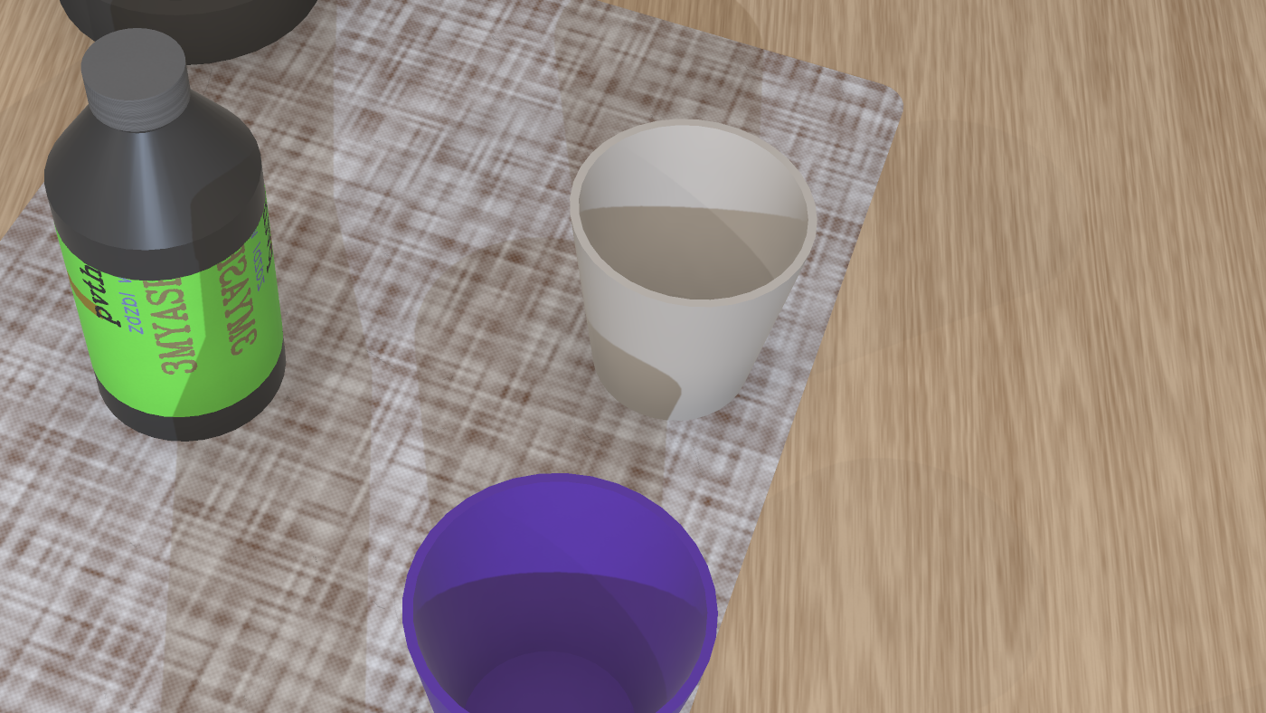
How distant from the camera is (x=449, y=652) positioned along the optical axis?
0.560 m

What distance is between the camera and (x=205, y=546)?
61.7cm

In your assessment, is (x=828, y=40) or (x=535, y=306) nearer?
(x=535, y=306)

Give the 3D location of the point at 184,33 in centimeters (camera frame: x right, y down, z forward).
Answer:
(-17.8, -12.8, 73.0)

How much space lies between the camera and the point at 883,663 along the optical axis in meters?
0.610

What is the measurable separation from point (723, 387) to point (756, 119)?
152 mm

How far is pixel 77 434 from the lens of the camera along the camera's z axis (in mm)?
639

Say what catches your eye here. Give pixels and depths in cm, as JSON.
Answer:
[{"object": "bottle", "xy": [166, 244], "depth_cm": 55.9}]

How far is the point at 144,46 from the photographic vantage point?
546 millimetres

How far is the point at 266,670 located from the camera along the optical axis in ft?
1.940

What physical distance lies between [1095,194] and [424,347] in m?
0.280

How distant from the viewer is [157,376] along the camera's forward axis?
2.001 ft

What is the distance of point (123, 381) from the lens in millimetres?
618

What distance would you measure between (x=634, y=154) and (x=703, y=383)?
0.272 feet

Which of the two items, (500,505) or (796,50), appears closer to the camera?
(500,505)

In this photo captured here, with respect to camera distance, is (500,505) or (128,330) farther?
(128,330)

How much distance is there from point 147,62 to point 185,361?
0.108 m

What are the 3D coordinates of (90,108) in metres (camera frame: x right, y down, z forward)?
(-0.160, -0.073, 0.545)
